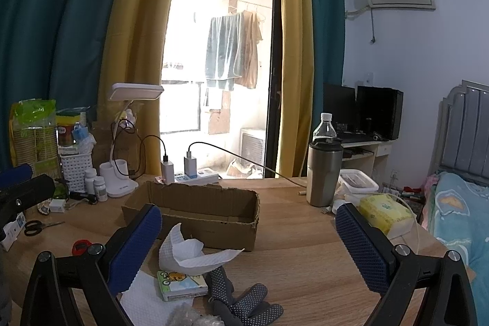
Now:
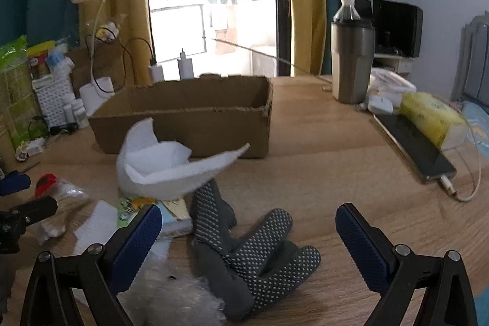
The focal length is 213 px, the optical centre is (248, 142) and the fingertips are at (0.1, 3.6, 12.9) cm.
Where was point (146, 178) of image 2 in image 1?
[181, 262]
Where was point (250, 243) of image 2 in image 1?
[242, 300]
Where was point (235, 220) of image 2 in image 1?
[233, 289]
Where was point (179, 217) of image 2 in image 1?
[201, 285]
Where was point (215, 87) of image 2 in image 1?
[217, 196]
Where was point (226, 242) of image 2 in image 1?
[230, 299]
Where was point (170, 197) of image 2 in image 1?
[195, 274]
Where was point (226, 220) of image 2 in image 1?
[229, 288]
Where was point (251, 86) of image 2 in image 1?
[244, 198]
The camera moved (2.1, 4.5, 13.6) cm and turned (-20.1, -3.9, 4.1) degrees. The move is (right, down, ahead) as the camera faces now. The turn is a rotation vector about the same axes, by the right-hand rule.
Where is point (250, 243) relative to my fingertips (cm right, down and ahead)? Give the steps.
In image 1: (242, 300)
Lens distortion: too large to triangulate
Depth by eye ~ 14.2 cm
Right of the camera ~ 0.1 cm
Down from the camera ~ 7.3 cm
From the fingertips = (right, down, depth) - fingertips = (0.1, 7.3, 14.2) - (0.1, 3.6, 12.9) = (0.0, 3.7, 1.3) cm
Between the fingers? no
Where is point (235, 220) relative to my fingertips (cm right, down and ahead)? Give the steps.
In image 1: (233, 289)
Lens distortion: too large to triangulate
Depth by eye ~ 17.6 cm
Right of the camera ~ -1.1 cm
Down from the camera ~ 6.8 cm
From the fingertips = (right, down, depth) - fingertips = (-1.1, 6.8, 17.6) - (0.1, 3.6, 12.9) = (-1.2, 3.2, 4.7) cm
Between the fingers? no
